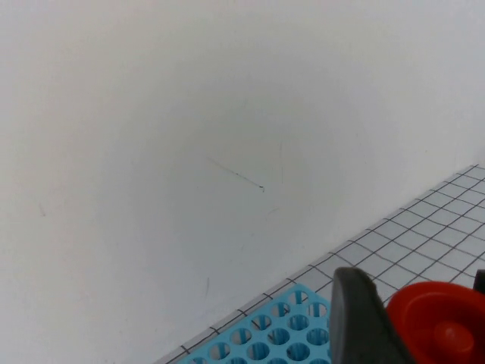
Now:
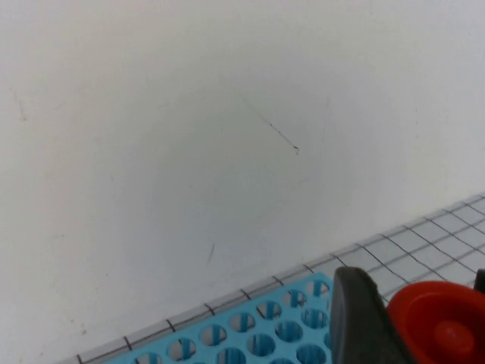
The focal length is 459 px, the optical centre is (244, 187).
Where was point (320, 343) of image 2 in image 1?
[304, 341]
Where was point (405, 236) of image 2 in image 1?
[369, 238]
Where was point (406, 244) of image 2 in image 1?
[371, 245]
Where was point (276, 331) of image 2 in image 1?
[271, 338]
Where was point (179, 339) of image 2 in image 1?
[194, 359]
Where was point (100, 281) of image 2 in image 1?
[121, 324]
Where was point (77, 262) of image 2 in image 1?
[101, 313]
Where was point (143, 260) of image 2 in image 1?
[153, 301]
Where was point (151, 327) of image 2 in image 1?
[168, 354]
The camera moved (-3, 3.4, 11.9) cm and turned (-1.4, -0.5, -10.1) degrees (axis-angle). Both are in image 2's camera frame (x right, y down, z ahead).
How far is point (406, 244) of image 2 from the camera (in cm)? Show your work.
In image 1: (371, 245)
Lens distortion: small
With the camera's turn undone = (371, 245) rotated by (1.4, 0.5, 10.1) degrees = (364, 255)
Parallax in x = 364 − 406 = -42 px
Pixels from centre = 364 − 244 = 120 px
Depth = (focal length × move right − pixels from centre × move ahead) / parallax = (459 × (-3) − 120 × 11.9) / (-42) = (-1377 − 1428) / (-42) = -2805 / (-42) = 66.8 cm
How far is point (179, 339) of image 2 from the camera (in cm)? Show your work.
In image 1: (194, 359)
Lens distortion: small
With the camera's turn undone = (194, 359) rotated by (1.4, 0.5, 10.1) degrees = (170, 335)
Parallax in x = 170 − 179 = -9 px, too small to triangulate
Depth by eye ≈ 48.9 cm
